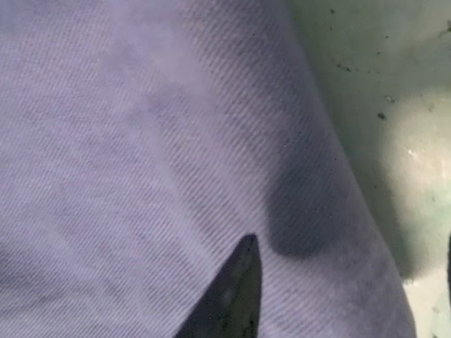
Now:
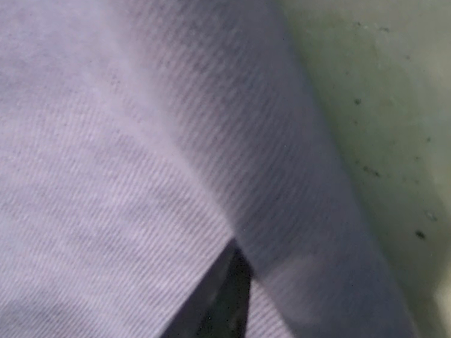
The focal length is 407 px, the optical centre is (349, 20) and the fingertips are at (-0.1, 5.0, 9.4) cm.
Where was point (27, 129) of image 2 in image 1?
[54, 39]
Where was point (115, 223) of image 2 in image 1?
[120, 128]
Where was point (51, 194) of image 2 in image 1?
[68, 102]
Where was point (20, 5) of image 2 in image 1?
out of view
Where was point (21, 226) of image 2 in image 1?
[40, 133]
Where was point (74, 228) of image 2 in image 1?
[86, 135]
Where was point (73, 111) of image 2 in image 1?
[96, 21]
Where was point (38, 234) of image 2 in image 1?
[54, 141]
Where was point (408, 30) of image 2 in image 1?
out of view
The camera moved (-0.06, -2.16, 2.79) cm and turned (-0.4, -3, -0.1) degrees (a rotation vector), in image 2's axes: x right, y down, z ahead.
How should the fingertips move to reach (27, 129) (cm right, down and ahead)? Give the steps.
Same point in image 1: (54, 39)
Lens distortion: small
With the camera's turn undone = (54, 39) rotated by (0.4, 3, 0.1) degrees = (85, 35)
Shift in y = 35 − 129 = -94 px
Pixels from centre = 35 − 20 = 15 px
Depth = (focal length × move down − pixels from centre × move ahead) / shift = (407 × (-2.16) − 15 × 2.79) / (-94) = (-879.12 − 41.85) / (-94) = -920.97 / (-94) = 9.8 cm
Right of the camera ≈ -7.8 cm
Down from the camera ≈ 2.4 cm
From the fingertips = (right, down, depth) − fingertips = (-7.8, 2.4, 9.8) − (-0.1, 5.0, 9.4) = (-7.7, -2.6, 0.4) cm
Is that point where the fingertips would close? no
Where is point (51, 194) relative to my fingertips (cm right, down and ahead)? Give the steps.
Same point in image 1: (68, 102)
Lens distortion: small
With the camera's turn undone = (68, 102) rotated by (0.4, 3, 0.1) degrees = (99, 96)
Shift in y = 96 − 194 = -98 px
Pixels from centre = 96 − 20 = 76 px
Depth = (focal length × move down − pixels from centre × move ahead) / shift = (407 × (-2.16) − 76 × 2.79) / (-98) = (-879.12 − 212.04) / (-98) = -1091.16 / (-98) = 11.1 cm
Right of the camera ≈ -8.2 cm
Down from the camera ≈ 4.5 cm
From the fingertips = (right, down, depth) − fingertips = (-8.2, 4.5, 11.1) − (-0.1, 5.0, 9.4) = (-8.1, -0.5, 1.7) cm
Is that point where the fingertips would close? no
